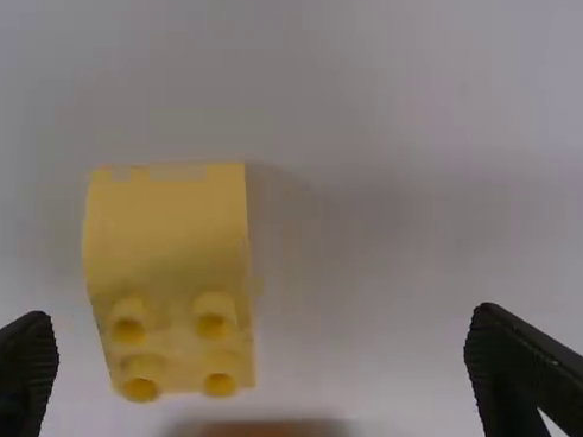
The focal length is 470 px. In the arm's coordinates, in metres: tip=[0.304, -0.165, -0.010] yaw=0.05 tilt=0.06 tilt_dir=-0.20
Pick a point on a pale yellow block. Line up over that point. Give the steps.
Pale yellow block: at (166, 254)
Going straight down, the gripper lands at: (256, 328)
Gap right in the picture: about -0.017 m
Gap up in the picture: about 0.019 m
Picture right, in the arm's axes = (cos(yaw), sin(yaw)) = (cos(0.05), sin(0.05)) = (0.999, 0.050)
Picture up, in the arm's axes = (-sin(yaw), cos(yaw)) = (-0.050, 0.999)
Move = gap right * picture right + gap up * picture up = -0.017 * (0.999, 0.050) + 0.019 * (-0.050, 0.999) = (-0.018, 0.018) m
New position = tip + move = (0.304, -0.165) + (-0.018, 0.018) = (0.286, -0.147) m
Length of the move = sqrt((-0.018)^2 + 0.018^2) = 0.025 m
Lined up already (within 0.02 m)? 0.025 >= 0.02, so no
